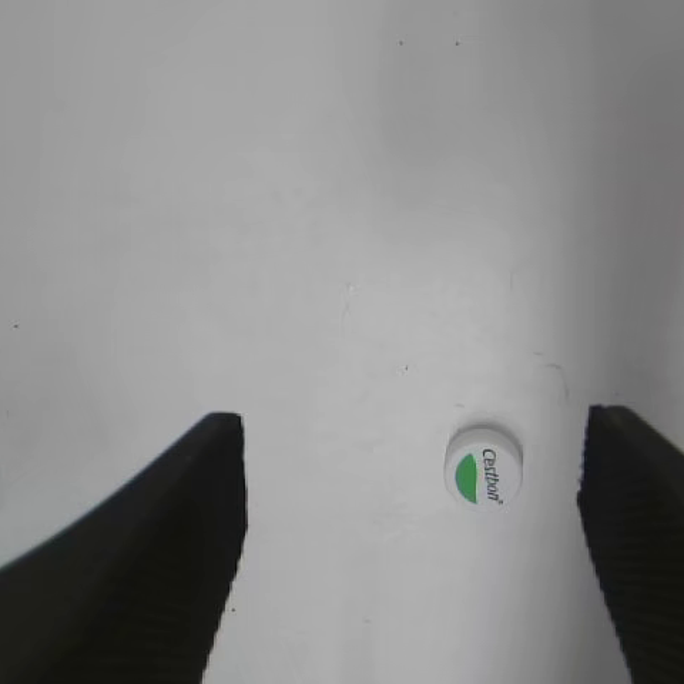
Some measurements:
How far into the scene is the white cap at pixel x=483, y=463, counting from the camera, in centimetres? 28.0 centimetres
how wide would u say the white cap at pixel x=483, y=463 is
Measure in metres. 0.030 metres
